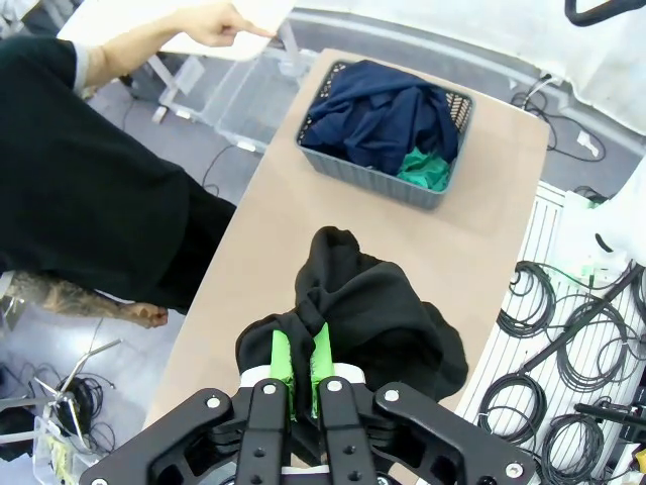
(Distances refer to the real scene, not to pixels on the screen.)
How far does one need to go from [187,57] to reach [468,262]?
211.4cm

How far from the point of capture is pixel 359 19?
6.127 feet

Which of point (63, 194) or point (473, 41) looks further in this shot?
point (473, 41)

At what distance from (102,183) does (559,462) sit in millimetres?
1208

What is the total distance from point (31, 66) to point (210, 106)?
5.008ft

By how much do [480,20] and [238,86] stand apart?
52.64 inches

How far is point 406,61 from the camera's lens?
5.931ft

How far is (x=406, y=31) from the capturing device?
5.905ft

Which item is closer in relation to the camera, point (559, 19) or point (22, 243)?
point (22, 243)

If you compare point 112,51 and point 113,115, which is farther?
point 113,115

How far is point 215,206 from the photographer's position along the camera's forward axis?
969 millimetres

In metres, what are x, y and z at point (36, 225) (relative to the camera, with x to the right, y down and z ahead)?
(-0.494, -0.033, 0.493)

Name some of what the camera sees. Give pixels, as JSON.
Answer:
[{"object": "garment", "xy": [367, 314]}]

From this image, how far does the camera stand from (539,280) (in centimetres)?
77.6

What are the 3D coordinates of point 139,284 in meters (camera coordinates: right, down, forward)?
(-0.425, 0.091, 0.773)

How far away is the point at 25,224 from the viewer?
473 millimetres

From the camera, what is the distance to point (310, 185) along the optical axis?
779 mm

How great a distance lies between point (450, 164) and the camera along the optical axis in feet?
2.144
